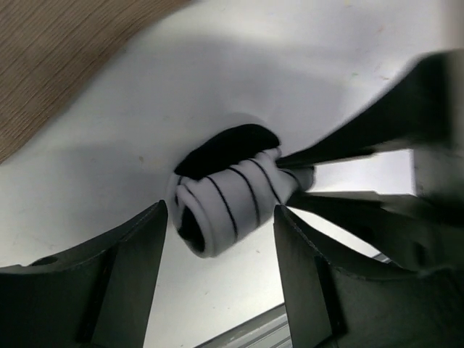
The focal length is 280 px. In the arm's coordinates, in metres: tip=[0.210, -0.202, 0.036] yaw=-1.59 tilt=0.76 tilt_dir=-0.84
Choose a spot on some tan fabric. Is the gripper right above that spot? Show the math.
Tan fabric: at (56, 43)
Spot straight below the gripper: (219, 209)
Error right in the picture: about -0.059 m
Error up in the picture: about 0.079 m
Picture right, in the arm's axes = (cos(yaw), sin(yaw)) = (cos(-1.59), sin(-1.59)) = (-0.019, -1.000)
Picture up, in the arm's axes = (-sin(yaw), cos(yaw)) = (1.000, -0.019)
Move = error right * picture right + error up * picture up = -0.059 * (-0.019, -1.000) + 0.079 * (1.000, -0.019) = (0.080, 0.057) m
Goal = tip + move = (0.210, -0.202) + (0.080, 0.057) = (0.290, -0.145) m
Length of the move = sqrt(0.080^2 + 0.057^2) = 0.098 m
Lined up (within 0.02 m)? 0.098 >= 0.02, so no
